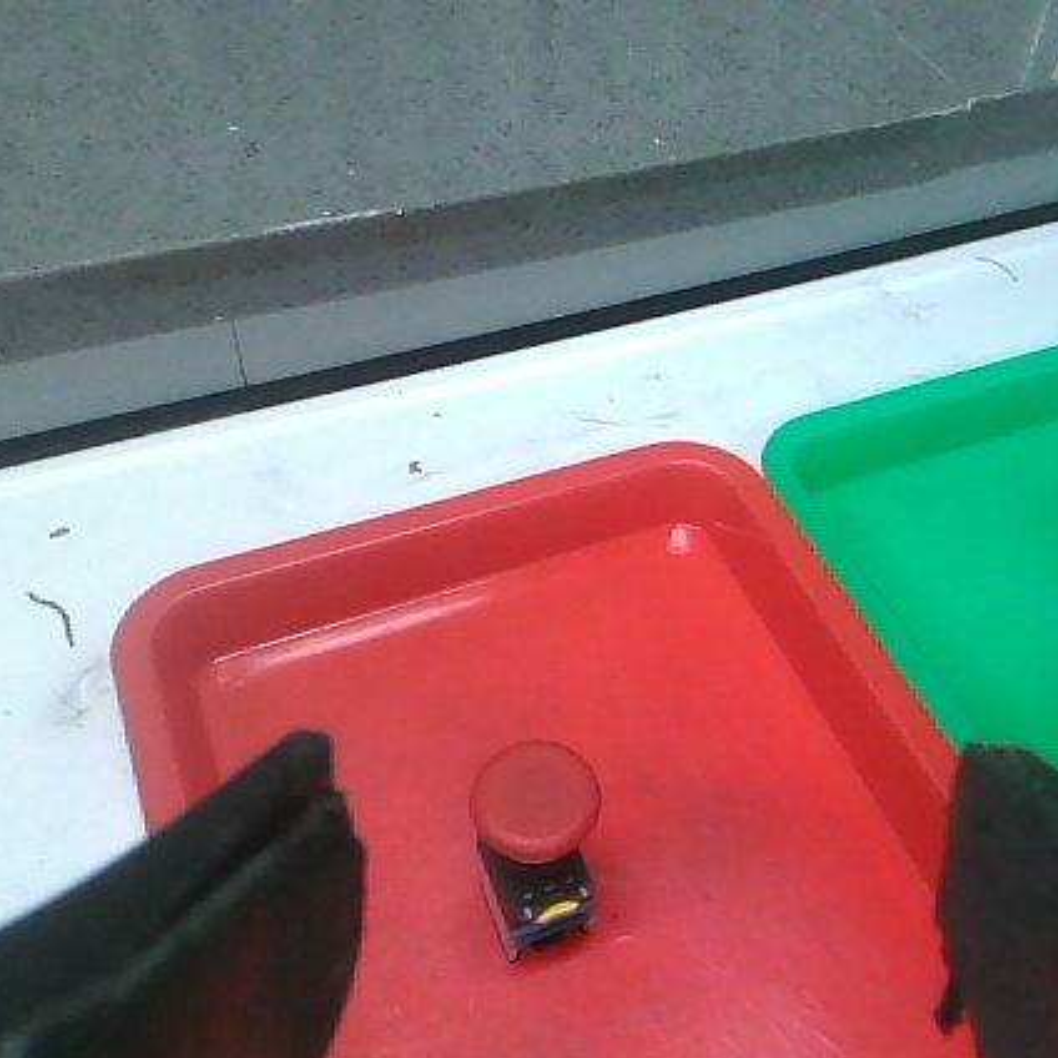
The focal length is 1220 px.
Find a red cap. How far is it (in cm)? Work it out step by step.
Location: (535, 792)
Opposite edges: (470, 802), (600, 802)
Span in pixels = 600 - 470 = 130 px
Real span ≈ 3.8 cm
Distance from the camera = focal length * real span / span in pixels = 1220 * 3.8 / 130 = 35.7 cm
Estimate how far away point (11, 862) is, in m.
0.412
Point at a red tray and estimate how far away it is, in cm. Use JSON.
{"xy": [734, 1036], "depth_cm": 39.0}
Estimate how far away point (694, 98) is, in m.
0.594
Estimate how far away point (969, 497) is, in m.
0.560
